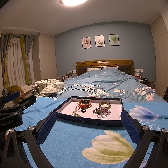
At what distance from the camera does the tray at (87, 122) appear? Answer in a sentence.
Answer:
The tray at (87, 122) is at a depth of 26.8 centimeters.
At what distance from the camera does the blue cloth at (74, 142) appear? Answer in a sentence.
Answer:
The blue cloth at (74, 142) is at a depth of 19.1 centimeters.
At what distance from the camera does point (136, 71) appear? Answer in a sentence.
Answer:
Point (136, 71) is at a depth of 202.5 centimeters.
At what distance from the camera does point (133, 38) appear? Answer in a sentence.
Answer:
Point (133, 38) is at a depth of 180.6 centimeters.
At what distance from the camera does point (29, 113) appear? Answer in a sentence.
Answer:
Point (29, 113) is at a depth of 35.0 centimeters.
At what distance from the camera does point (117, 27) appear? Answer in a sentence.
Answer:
Point (117, 27) is at a depth of 189.1 centimeters.
